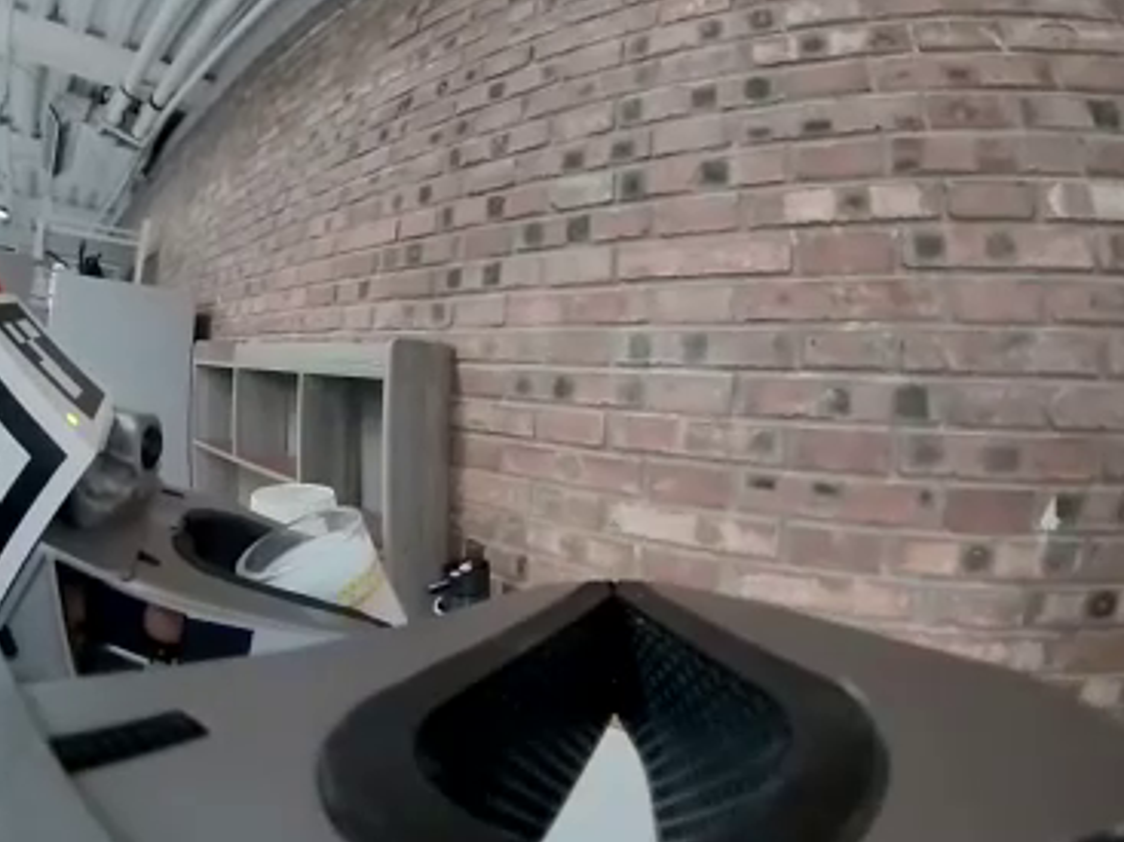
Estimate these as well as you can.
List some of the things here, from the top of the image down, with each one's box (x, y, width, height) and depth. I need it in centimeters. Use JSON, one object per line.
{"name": "gray wooden shelf", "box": [193, 340, 257, 278], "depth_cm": 83.3}
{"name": "white bucket", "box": [248, 484, 89, 40], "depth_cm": 50.5}
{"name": "white bucket", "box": [236, 508, 171, 117], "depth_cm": 14.8}

